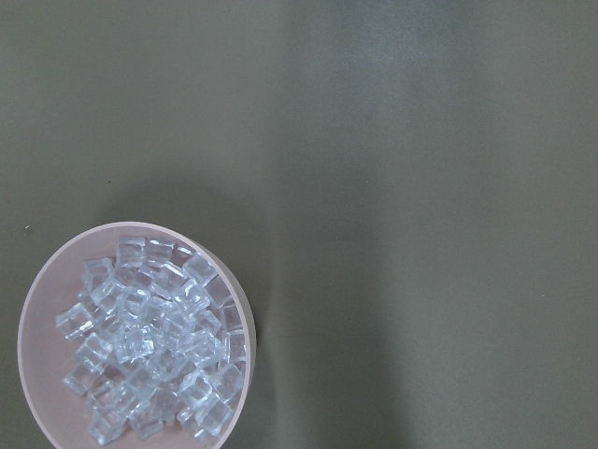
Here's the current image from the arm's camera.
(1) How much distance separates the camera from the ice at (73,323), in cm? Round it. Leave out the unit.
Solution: 38
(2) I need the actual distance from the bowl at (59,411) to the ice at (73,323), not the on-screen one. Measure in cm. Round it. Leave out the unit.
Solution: 7
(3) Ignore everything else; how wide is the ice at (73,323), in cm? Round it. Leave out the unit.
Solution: 3
